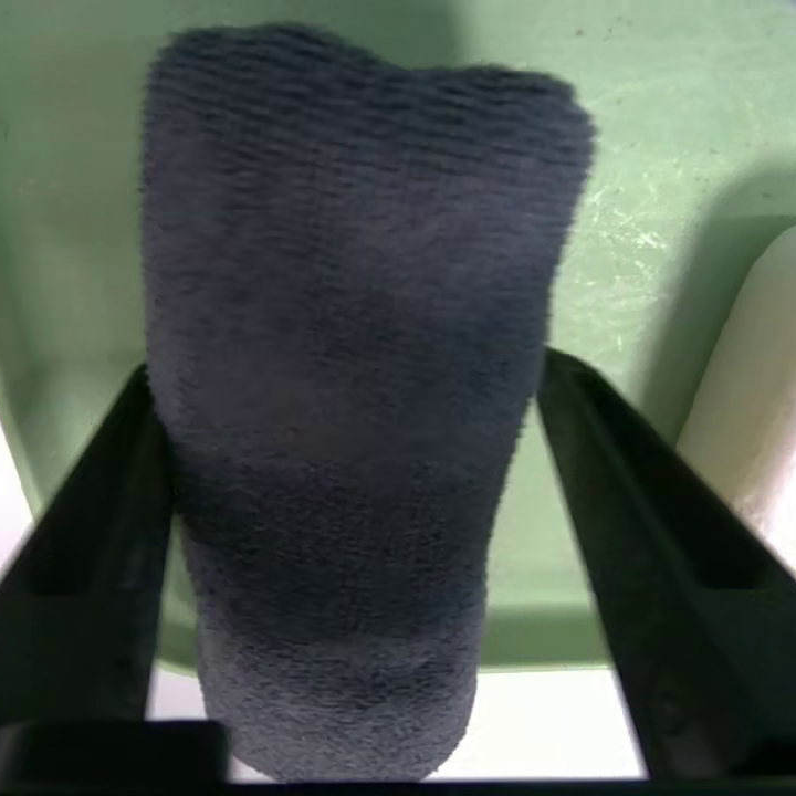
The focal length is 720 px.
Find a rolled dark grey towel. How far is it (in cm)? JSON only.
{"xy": [349, 364], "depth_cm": 8.4}
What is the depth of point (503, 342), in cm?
8.5
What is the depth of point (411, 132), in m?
0.071
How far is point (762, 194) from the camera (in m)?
0.112
